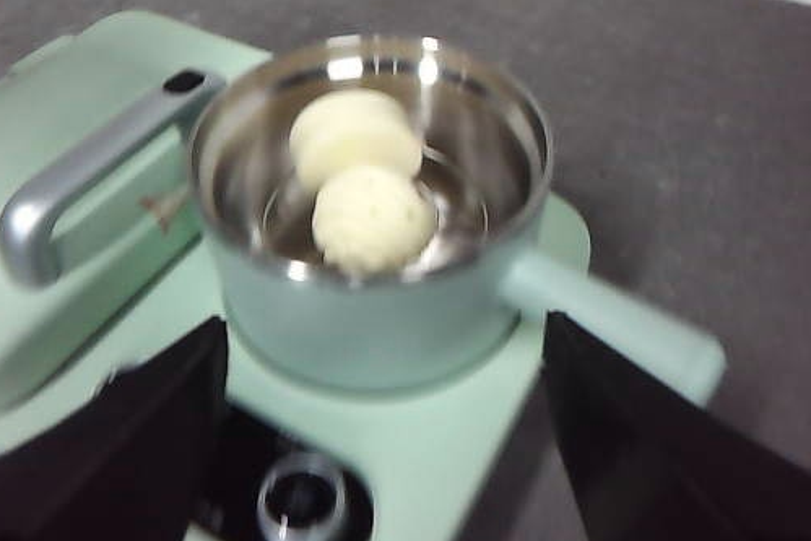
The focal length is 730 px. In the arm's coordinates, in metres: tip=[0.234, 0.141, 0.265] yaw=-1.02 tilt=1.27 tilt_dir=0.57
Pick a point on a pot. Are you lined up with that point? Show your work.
Pot: at (369, 314)
Spot straight below the gripper: below the picture
Gap right in the picture ≈ -0.013 m
Gap up in the picture ≈ 0.102 m
Picture right, in the arm's axes = (cos(yaw), sin(yaw)) = (cos(-1.02), sin(-1.02)) = (0.523, -0.852)
Picture up, in the arm's axes = (-sin(yaw), cos(yaw)) = (0.852, 0.523)
Move = gap right · picture right + gap up · picture up = -0.013 · (0.523, -0.852) + 0.102 · (0.852, 0.523) = (0.080, 0.064) m
Goal = tip + move = (0.234, 0.141) + (0.080, 0.064) = (0.314, 0.205) m
Distance to move = √(0.080² + 0.064²) = 0.102 m
Lined up (within 0.02 m)? 0.102 ≥ 0.02, so no
